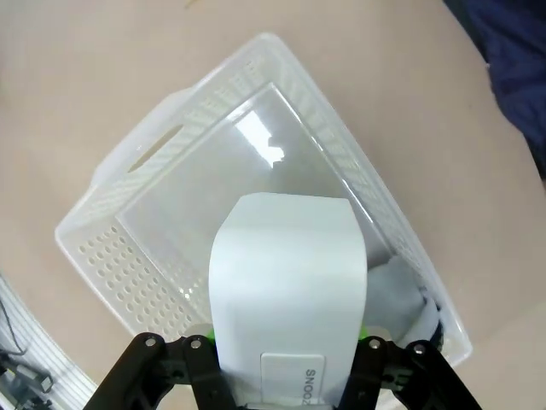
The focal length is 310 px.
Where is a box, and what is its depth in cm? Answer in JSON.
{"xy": [286, 281], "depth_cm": 8.1}
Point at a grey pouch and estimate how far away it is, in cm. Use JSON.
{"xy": [399, 294], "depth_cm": 21.6}
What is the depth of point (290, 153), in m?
0.244
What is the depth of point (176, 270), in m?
0.280
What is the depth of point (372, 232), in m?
0.248
